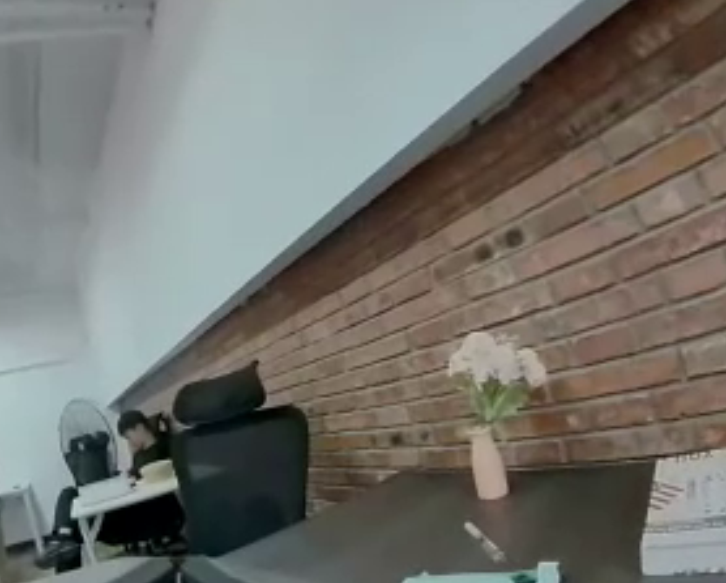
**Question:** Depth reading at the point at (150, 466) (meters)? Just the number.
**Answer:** 1.81

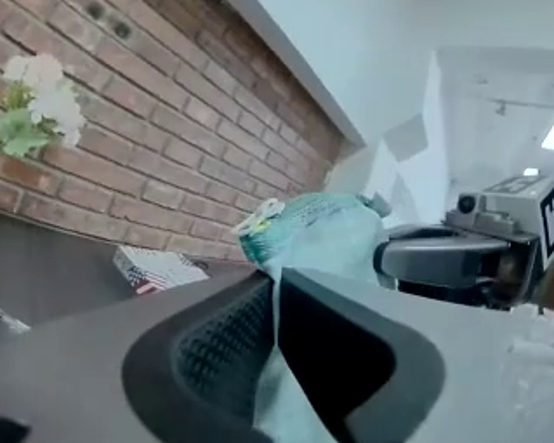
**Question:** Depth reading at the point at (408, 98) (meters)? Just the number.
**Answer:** 1.08

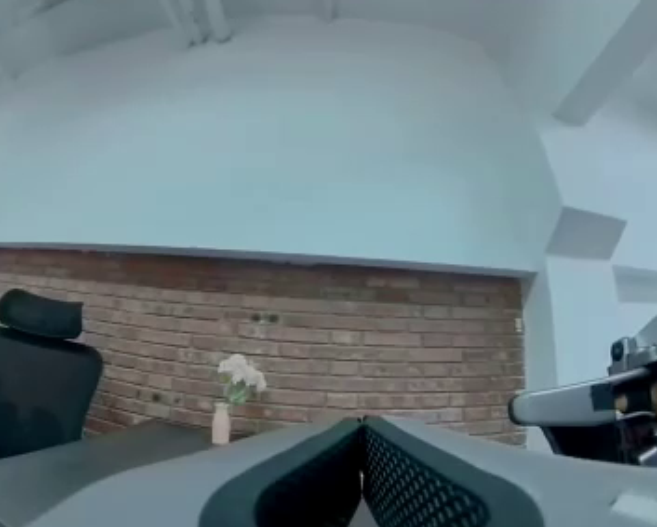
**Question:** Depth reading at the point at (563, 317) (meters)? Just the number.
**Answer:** 0.86

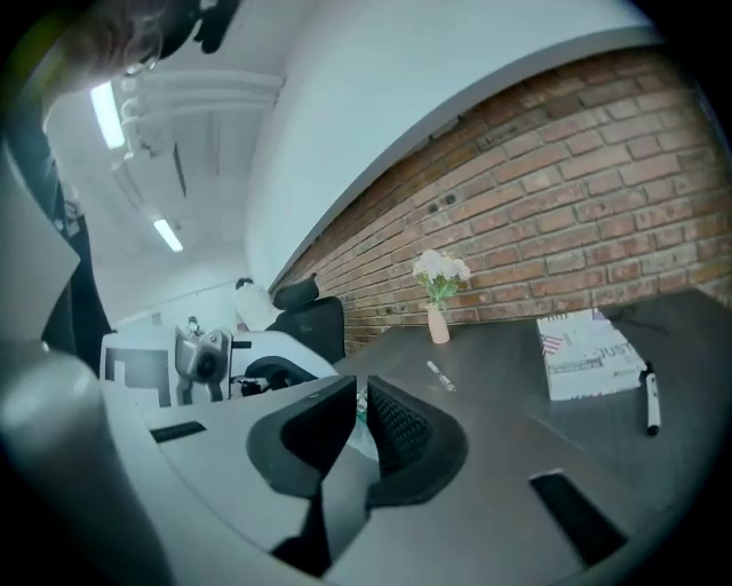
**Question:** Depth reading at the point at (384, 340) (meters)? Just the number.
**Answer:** 0.75

